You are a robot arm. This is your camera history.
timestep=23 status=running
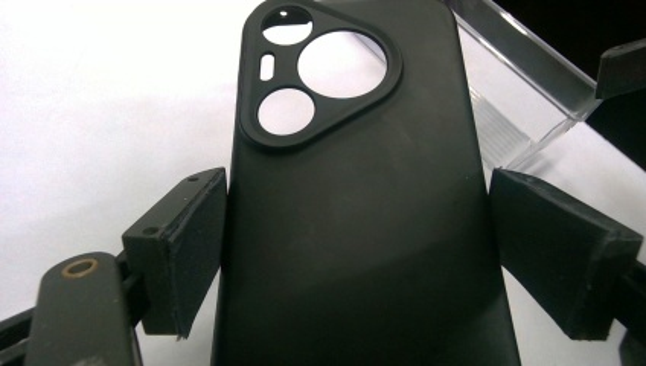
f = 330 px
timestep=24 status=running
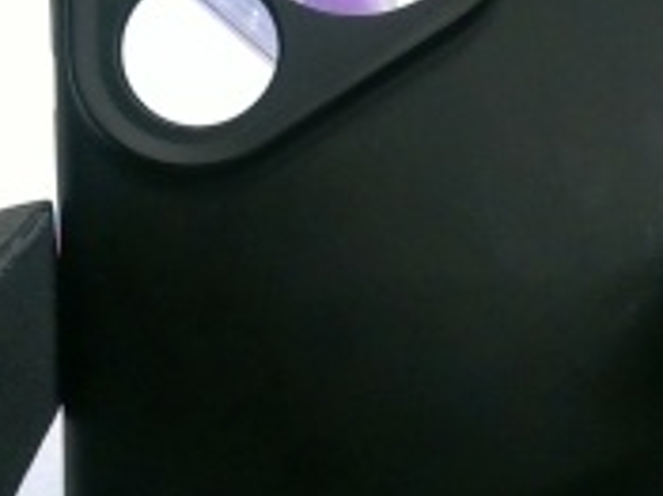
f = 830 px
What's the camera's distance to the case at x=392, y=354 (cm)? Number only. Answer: 9.1
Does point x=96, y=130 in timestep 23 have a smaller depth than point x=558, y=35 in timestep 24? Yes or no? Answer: No.
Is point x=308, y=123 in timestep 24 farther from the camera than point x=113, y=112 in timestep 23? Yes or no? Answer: No.
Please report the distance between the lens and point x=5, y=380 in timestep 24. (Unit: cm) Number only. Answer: 8.0
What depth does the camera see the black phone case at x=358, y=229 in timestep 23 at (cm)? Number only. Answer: 9.1
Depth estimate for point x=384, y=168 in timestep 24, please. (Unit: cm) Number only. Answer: 9.4
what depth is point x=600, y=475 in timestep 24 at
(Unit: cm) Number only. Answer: 8.7
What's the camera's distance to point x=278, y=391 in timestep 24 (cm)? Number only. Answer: 9.1
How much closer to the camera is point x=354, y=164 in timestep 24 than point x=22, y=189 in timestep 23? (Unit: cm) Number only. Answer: 5.5
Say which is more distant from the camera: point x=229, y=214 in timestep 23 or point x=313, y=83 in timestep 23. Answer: point x=313, y=83 in timestep 23
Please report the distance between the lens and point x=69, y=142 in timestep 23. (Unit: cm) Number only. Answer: 16.9
